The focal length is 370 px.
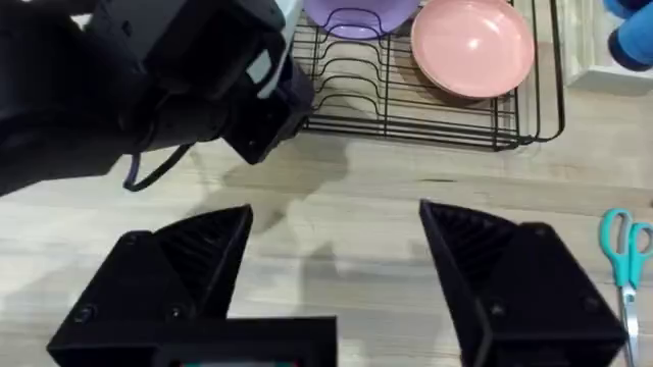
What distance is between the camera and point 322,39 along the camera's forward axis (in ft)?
1.863

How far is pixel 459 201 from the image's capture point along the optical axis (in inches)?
20.33

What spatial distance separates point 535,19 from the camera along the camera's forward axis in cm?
58.5

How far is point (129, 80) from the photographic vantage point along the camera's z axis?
0.197 metres

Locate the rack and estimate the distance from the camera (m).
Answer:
(409,102), 0.548 m

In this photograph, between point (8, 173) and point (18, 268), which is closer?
point (8, 173)

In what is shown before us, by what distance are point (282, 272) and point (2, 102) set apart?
0.366m

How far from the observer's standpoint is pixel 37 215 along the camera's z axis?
0.490 m

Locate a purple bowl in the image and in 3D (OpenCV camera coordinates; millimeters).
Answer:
(356,15), at (37, -238, 546)

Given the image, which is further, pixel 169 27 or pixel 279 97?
pixel 279 97

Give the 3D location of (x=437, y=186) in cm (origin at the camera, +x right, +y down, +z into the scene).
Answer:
(14.8, 1.1, 52.1)

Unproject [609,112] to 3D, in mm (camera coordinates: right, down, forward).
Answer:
(418, -99, 559)

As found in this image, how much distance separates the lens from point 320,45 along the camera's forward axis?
1.856 feet

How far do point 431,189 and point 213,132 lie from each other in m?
0.341

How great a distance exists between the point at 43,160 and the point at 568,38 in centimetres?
68.2

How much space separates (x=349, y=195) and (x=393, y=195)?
6.1 centimetres

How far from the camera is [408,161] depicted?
0.528 meters

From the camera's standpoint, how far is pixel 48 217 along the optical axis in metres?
0.489

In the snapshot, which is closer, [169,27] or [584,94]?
[169,27]
